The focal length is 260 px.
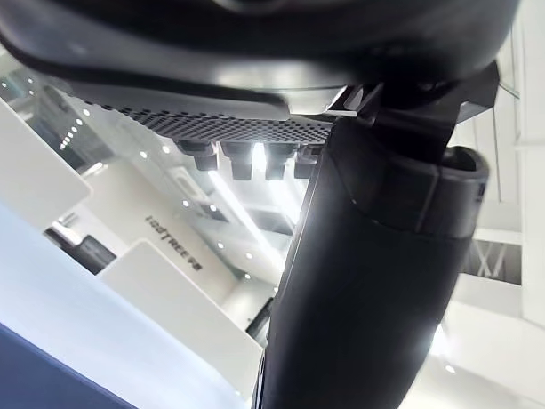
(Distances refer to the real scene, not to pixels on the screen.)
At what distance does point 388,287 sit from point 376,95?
3.5 cm

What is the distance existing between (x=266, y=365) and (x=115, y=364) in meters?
0.088

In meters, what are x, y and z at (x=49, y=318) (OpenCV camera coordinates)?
(-0.087, 0.044, 0.104)

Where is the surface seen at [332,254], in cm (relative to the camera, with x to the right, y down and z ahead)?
(1.1, 0.9, 4.9)

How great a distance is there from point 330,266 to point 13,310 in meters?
0.104

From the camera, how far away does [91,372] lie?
0.295 ft

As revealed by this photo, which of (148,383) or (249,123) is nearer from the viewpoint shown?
(249,123)

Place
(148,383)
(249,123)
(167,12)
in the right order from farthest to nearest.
(148,383), (249,123), (167,12)

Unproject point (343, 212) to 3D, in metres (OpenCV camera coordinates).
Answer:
(0.013, 0.001, 0.048)

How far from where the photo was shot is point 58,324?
0.343 ft

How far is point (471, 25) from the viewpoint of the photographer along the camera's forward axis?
0.125ft

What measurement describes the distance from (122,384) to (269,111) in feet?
0.379

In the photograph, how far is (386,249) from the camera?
4.6 centimetres

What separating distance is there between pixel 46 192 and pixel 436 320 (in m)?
1.154

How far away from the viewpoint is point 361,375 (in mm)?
51

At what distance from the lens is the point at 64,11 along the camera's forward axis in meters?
0.037

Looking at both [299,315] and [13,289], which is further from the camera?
[13,289]

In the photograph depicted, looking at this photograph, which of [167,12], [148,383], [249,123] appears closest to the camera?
[167,12]

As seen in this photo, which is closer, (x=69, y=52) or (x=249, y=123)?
(x=69, y=52)

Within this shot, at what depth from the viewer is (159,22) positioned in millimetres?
38

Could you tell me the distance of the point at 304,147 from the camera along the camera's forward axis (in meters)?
0.139

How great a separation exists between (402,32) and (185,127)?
66 mm

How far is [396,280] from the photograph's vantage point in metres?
0.046
